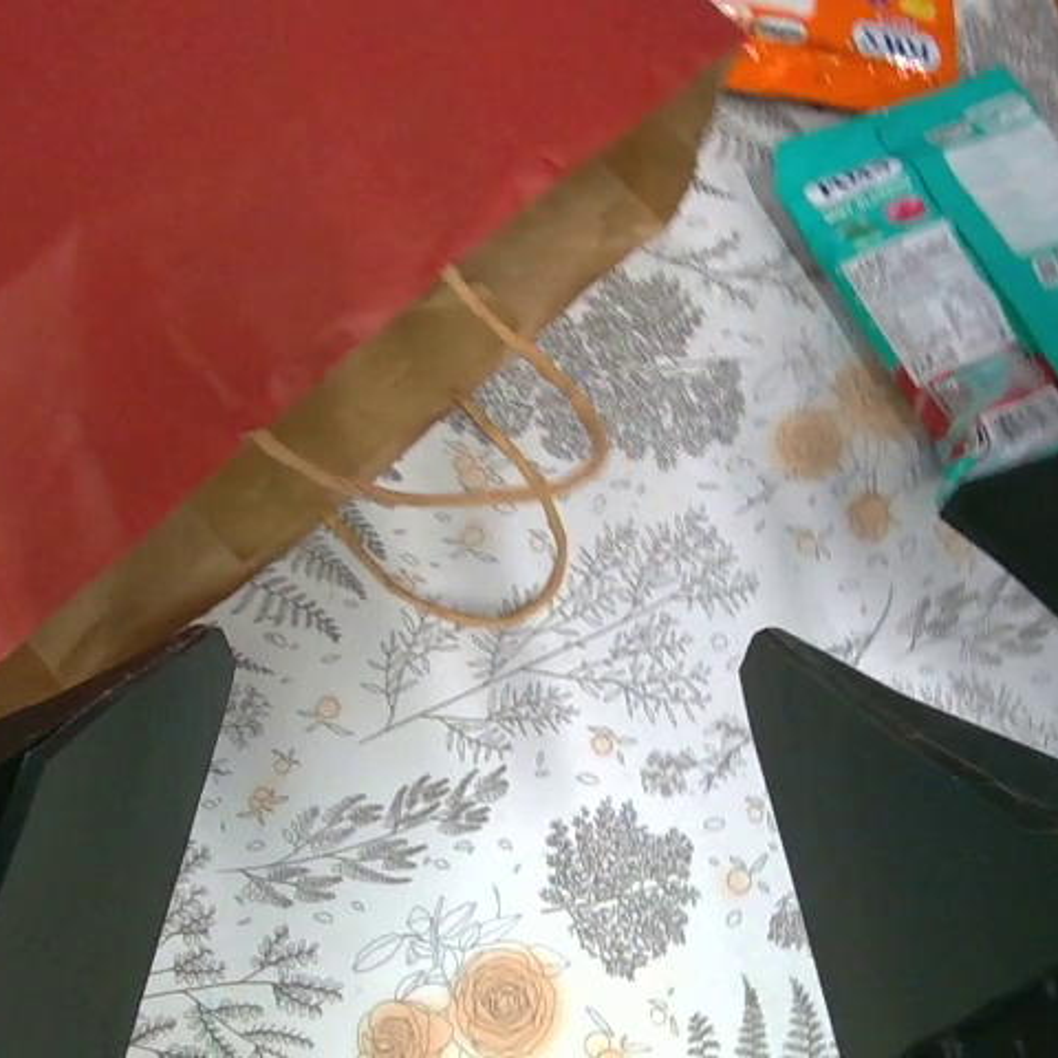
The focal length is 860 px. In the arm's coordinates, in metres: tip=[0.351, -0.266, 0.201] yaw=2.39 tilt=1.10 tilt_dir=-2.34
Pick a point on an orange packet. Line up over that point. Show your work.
Orange packet: at (832, 54)
Where the gripper would land: (474, 695)
Error right in the image ≈ 0.154 m
Error up in the image ≈ 0.279 m
Image right, in the arm's axes = (cos(yaw), sin(yaw)) = (cos(2.39), sin(2.39)) = (-0.731, 0.683)
Image up, in the arm's axes = (-sin(yaw), cos(yaw)) = (-0.683, -0.731)
Move = error right × image right + error up × image up = 0.154 × (-0.731, 0.683) + 0.279 × (-0.683, -0.731) = (-0.303, -0.099) m
Goal = tip + move = (0.351, -0.266) + (-0.303, -0.099) = (0.048, -0.365) m
Distance to move = √((-0.303)² + (-0.099)²) = 0.319 m
Lined up before the move (within 0.02 m)? 0.319 ≥ 0.02, so no
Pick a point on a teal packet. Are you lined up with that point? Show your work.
Teal packet: at (992, 285)
Where the gripper would land: (474, 695)
Error right in the image ≈ 0.211 m
Error up in the image ≈ 0.166 m
Image right, in the arm's axes = (cos(yaw), sin(yaw)) = (cos(2.39), sin(2.39)) = (-0.731, 0.683)
Image up, in the arm's axes = (-sin(yaw), cos(yaw)) = (-0.683, -0.731)
Move = error right × image right + error up × image up = 0.211 × (-0.731, 0.683) + 0.166 × (-0.683, -0.731) = (-0.268, 0.023) m
Goal = tip + move = (0.351, -0.266) + (-0.268, 0.023) = (0.083, -0.243) m
Distance to move = √((-0.268)² + 0.023²) = 0.269 m
Lined up (within 0.02 m)? 0.269 ≥ 0.02, so no
